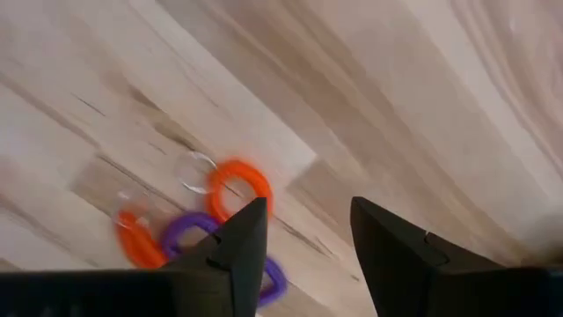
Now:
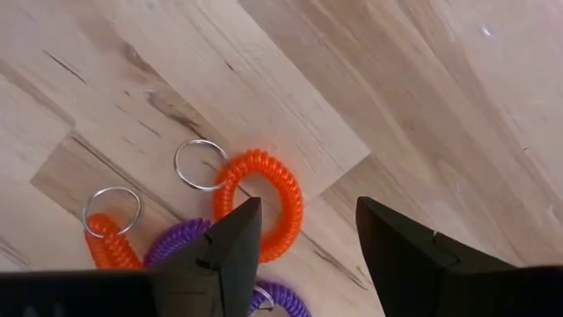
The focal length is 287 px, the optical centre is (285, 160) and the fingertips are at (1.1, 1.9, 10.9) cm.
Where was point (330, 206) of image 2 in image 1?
[293, 196]
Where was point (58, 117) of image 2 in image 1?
[86, 142]
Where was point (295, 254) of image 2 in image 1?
[269, 231]
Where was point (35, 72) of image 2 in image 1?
[68, 110]
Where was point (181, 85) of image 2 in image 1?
[177, 116]
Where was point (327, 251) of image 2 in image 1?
[293, 227]
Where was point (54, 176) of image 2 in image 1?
[87, 184]
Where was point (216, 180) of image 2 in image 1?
[208, 182]
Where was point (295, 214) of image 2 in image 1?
[268, 204]
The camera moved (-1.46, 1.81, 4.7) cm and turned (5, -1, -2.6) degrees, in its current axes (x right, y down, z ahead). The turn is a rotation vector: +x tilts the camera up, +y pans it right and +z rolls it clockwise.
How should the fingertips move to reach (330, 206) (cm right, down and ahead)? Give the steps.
Match in image 1: (293, 196)
Lens distortion: small
Corrected for the turn = (293, 196) rotated by (-5, 1, 2.6) degrees = (296, 222)
Shift in x = 296 - 330 = -34 px
Pixels from centre = 296 - 285 = 11 px
Depth = (focal length * move right - pixels from centre * move ahead) / shift = (287 * (-1.46) - 11 * 4.7) / (-34) = (-419.02 - 51.7) / (-34) = -470.72 / (-34) = 13.8 cm
Right of the camera = (x - centre x) * depth / focal length = (330 - 285) * 13.8 / 287 = 2.2 cm
Down from the camera = (y - centre y) * depth / focal length = (206 - 160) * 13.8 / 287 = 2.2 cm
Offset = (right, down, depth) - fingertips = (2.2, 2.2, 13.8) - (1.1, 1.9, 10.9) = (1.1, 0.3, 2.9) cm
Between the fingers? no
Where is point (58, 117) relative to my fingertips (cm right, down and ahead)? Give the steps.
Match in image 1: (86, 142)
Lens distortion: small
Corrected for the turn = (86, 142) rotated by (-5, 1, 2.6) degrees = (94, 158)
Shift in y = 158 - 117 = 41 px
Pixels from centre = 158 - 160 = -2 px
Depth = (focal length * move down - pixels from centre * move ahead) / shift = (287 * 1.81 - (-2) * 4.7) / 41 = (519.47 - (-9.4)) / 41 = 528.87 / 41 = 12.9 cm
Right of the camera ≈ -10.4 cm
Down from the camera ≈ -1.9 cm
Offset = (right, down, depth) - fingertips = (-10.4, -1.9, 12.9) - (1.1, 1.9, 10.9) = (-11.5, -3.8, 2.0) cm
Between the fingers? no
